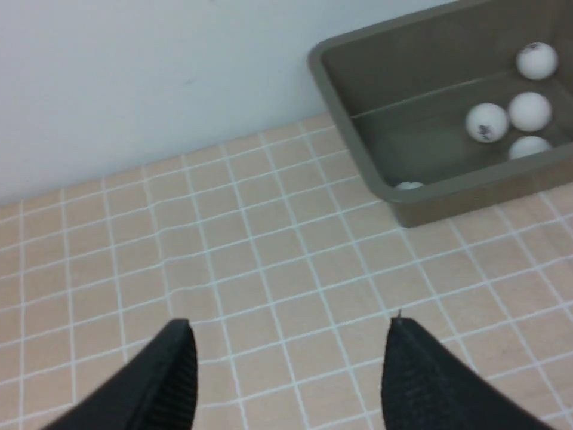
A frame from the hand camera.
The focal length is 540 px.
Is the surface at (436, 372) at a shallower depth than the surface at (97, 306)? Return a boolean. true
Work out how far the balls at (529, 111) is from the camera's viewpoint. The depth is 55.1 centimeters.
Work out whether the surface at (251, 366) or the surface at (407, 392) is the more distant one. The surface at (251, 366) is farther.
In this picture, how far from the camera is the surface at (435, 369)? Somewhere near 9.2 centimeters.
